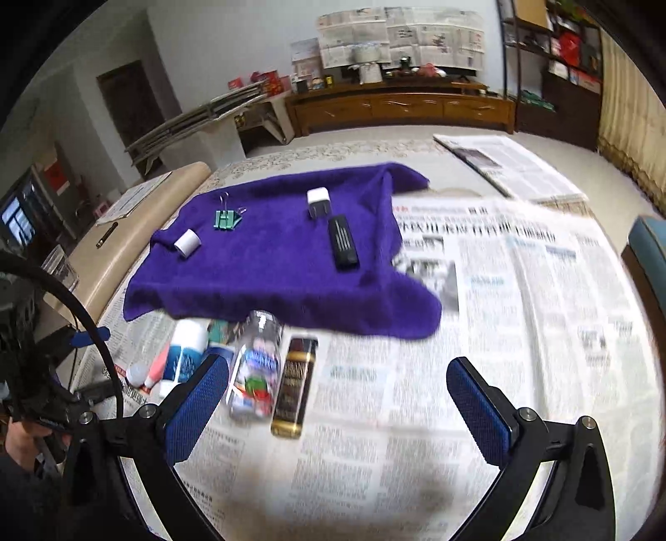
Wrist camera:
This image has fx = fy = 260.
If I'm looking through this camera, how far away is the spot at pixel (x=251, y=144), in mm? Maybe 2026 mm.
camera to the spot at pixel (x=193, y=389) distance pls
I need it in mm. 76 mm, roughly.
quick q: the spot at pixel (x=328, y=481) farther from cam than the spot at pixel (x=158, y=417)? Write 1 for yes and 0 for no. 1
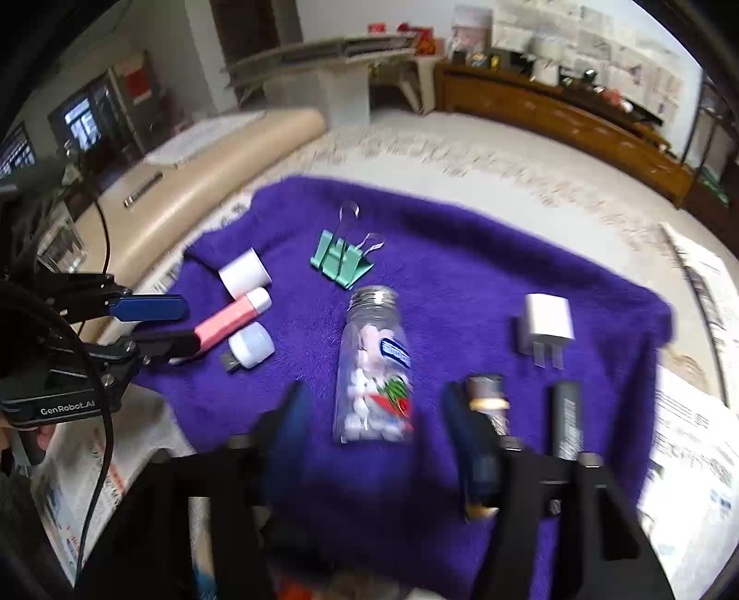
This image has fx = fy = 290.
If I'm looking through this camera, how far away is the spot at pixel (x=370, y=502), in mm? Maybe 122 mm.
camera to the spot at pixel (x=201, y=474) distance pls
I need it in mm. 61 mm, roughly.
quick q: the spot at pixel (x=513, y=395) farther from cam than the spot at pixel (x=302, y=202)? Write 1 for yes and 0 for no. 0
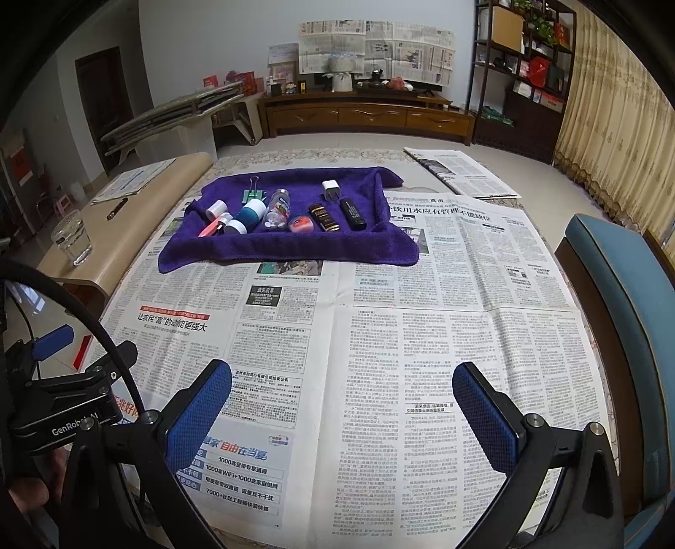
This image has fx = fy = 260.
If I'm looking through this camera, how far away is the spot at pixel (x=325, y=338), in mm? Maybe 277 mm.
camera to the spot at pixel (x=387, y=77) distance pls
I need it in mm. 1601 mm, roughly.
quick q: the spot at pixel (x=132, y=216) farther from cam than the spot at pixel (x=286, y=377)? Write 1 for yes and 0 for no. 1
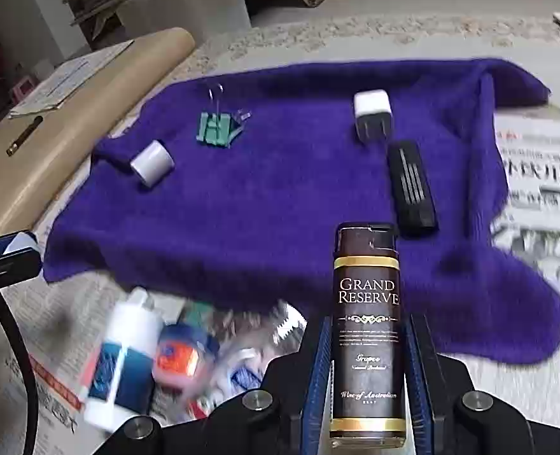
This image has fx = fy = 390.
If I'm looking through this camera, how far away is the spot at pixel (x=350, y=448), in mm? Maybe 106 mm.
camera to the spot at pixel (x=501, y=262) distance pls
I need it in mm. 150 mm, roughly.
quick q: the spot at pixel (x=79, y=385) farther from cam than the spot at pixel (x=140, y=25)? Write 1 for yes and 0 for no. 0
